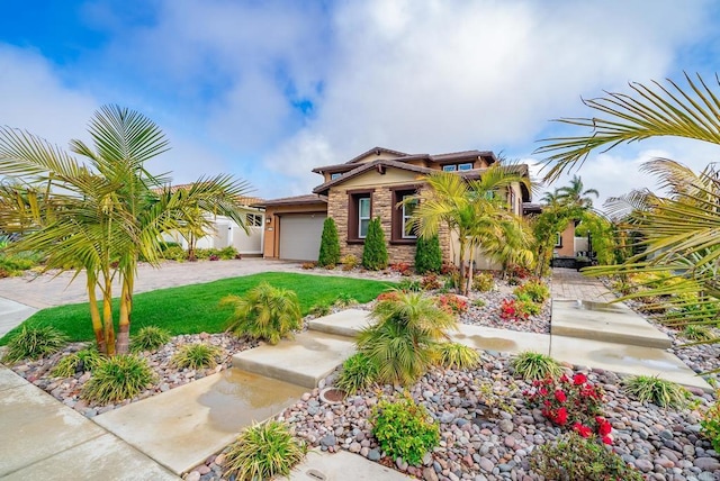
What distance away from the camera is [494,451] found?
250 centimetres

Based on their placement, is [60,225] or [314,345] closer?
[60,225]

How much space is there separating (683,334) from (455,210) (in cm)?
405

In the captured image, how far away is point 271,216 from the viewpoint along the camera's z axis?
18.5m

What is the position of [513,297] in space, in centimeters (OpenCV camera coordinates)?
(336, 124, 759)

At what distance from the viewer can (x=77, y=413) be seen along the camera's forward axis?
3023 mm

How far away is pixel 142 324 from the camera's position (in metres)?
5.43

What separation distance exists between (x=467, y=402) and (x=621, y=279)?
7.83 m

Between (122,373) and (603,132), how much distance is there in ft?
14.6

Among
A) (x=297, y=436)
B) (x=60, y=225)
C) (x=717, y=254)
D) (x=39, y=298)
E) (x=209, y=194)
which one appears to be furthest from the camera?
(x=39, y=298)

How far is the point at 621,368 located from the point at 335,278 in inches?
306

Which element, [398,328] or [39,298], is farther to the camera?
[39,298]

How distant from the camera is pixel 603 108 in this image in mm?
1953

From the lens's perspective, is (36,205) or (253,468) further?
(36,205)

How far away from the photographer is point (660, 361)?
157 inches

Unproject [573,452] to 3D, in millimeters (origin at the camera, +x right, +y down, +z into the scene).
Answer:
(1313, 1306, 2133)

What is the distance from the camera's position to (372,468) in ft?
7.58

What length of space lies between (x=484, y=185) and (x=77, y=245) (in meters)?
6.81

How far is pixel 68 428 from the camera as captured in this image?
2762 millimetres

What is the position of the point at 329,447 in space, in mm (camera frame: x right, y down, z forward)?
(-231, 1549, 2584)

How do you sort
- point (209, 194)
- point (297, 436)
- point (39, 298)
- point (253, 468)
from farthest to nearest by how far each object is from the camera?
point (39, 298) > point (209, 194) > point (297, 436) > point (253, 468)

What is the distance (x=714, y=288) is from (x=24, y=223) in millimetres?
5053

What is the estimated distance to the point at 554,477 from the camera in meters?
2.08
